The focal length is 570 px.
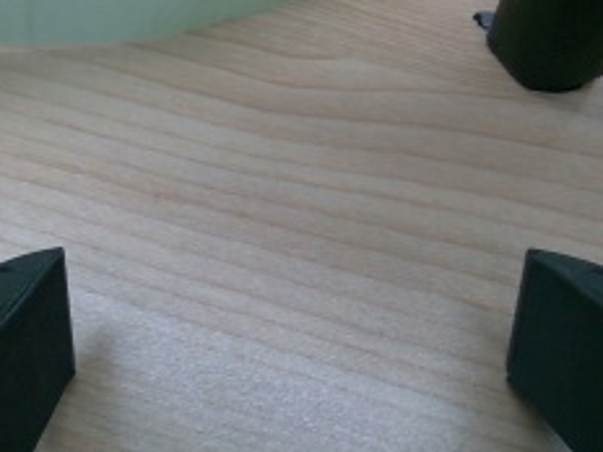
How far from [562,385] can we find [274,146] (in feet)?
0.253

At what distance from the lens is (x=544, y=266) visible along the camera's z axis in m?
0.084

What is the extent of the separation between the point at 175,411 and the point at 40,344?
36 millimetres

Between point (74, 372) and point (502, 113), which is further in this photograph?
point (502, 113)

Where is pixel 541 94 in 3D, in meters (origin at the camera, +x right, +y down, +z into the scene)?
(0.058, -0.032, 0.145)

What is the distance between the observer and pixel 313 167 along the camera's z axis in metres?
0.130

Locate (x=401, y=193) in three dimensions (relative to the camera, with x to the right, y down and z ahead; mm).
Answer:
(22, -7, 128)

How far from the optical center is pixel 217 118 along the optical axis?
5.31 inches

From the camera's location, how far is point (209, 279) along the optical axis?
0.114 metres

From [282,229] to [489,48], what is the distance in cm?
7.5

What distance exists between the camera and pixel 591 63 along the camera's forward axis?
137 mm

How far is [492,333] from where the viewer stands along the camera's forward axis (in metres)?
0.113

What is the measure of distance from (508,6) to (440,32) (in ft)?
0.062

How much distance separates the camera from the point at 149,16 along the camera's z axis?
0.146m

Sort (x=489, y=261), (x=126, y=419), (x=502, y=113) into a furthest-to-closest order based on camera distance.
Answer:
(x=502, y=113) → (x=489, y=261) → (x=126, y=419)

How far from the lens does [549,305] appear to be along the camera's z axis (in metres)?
0.083

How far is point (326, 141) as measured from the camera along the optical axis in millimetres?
133

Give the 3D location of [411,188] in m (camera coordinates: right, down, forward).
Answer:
(0.024, -0.008, 0.129)

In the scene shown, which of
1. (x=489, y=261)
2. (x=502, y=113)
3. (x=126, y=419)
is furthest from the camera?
(x=502, y=113)

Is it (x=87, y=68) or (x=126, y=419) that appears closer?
(x=126, y=419)

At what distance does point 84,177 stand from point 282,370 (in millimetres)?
62

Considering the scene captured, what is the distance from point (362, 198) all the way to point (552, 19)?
0.056 meters

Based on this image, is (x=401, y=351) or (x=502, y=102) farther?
(x=502, y=102)
